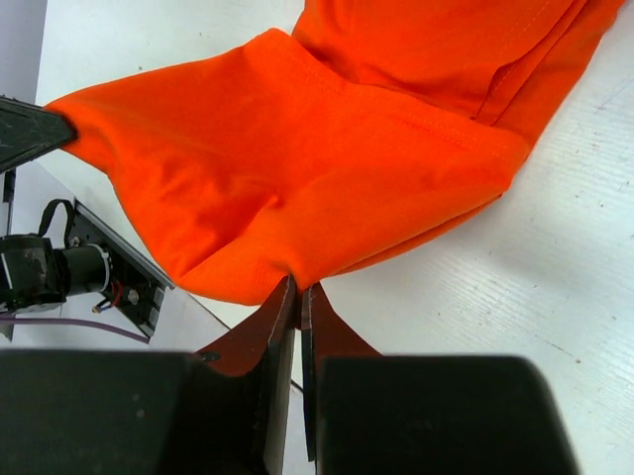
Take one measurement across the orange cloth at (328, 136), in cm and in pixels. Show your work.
True size ≈ 28.7 cm
Edges: (128, 216), (608, 25)
Size in pixels = sqrt((608 - 128)^2 + (216 - 25)^2) = 517 px
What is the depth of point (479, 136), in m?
0.244
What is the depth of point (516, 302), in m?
0.261
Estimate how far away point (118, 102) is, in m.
0.212
